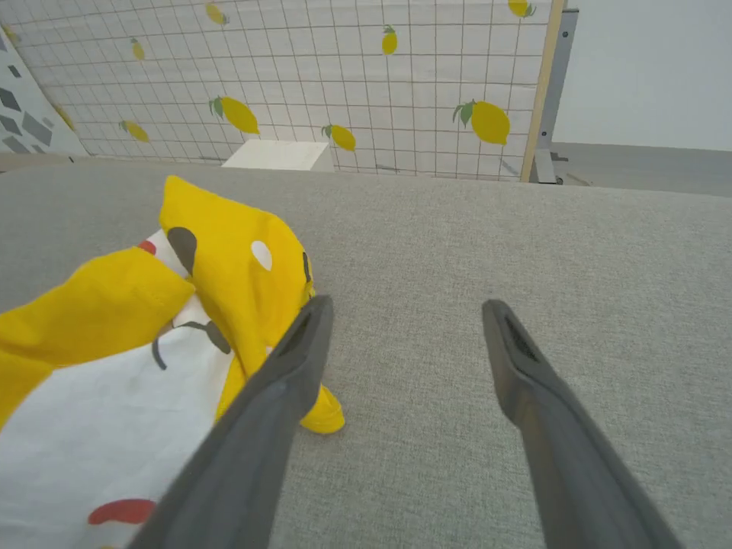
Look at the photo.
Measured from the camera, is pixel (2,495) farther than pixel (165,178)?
no

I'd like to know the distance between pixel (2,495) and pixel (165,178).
344 millimeters

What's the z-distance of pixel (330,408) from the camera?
177 millimeters

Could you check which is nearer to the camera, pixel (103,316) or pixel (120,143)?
pixel (103,316)

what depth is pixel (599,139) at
871 millimeters

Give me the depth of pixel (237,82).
851 millimeters

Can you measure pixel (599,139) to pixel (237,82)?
863 millimeters

